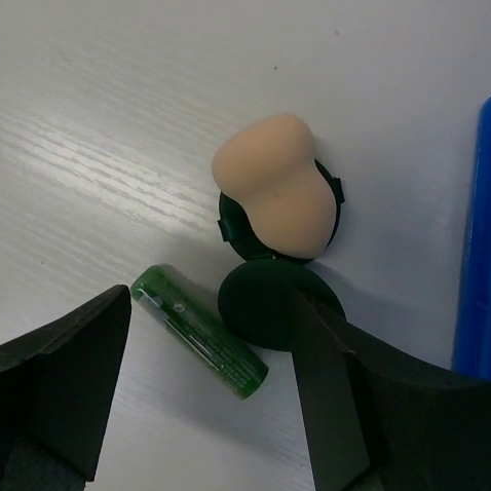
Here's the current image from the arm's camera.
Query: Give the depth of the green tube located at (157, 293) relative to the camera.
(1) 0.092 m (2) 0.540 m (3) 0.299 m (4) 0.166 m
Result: 4
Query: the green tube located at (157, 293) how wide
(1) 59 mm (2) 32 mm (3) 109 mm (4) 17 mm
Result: 4
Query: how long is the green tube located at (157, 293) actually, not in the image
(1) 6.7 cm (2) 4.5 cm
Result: 1
